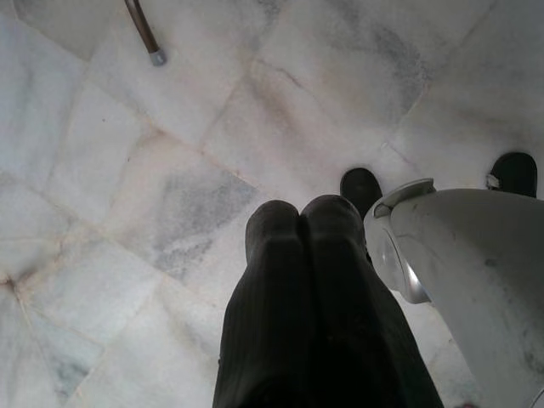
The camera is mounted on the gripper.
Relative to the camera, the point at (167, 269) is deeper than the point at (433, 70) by 10.9cm.
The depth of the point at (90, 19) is 60.3cm.
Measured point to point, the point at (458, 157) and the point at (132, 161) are 57.0cm apart.
